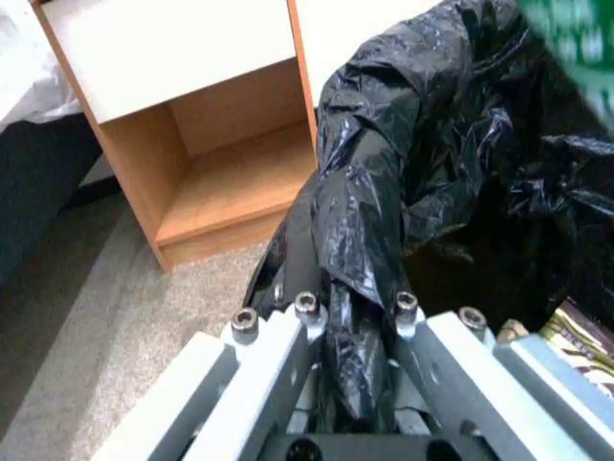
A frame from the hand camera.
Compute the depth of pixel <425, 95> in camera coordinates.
The depth is 0.135 m.
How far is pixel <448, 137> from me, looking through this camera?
Close to 0.162 m.
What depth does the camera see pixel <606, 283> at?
Pixel <606, 283> sits about 0.190 m away.
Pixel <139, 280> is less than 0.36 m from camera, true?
Nope.
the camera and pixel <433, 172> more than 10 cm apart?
Yep.
